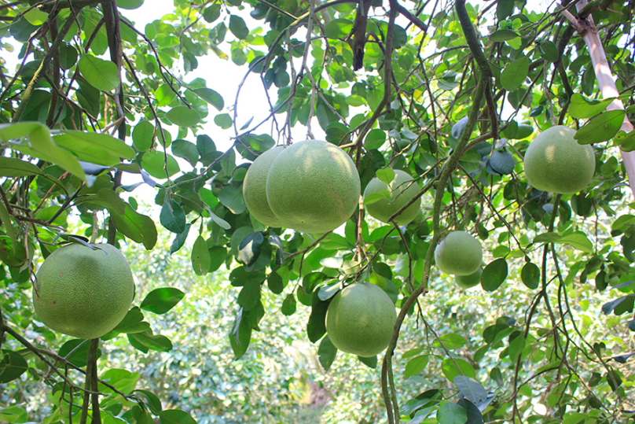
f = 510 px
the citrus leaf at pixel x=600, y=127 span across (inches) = 1.6
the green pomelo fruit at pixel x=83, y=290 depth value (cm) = 76.9
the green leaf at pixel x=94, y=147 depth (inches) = 21.9
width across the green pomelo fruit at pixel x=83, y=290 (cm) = 15.6
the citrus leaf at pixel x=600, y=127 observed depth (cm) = 81.7
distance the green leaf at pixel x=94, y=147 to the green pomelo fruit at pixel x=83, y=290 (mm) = 305
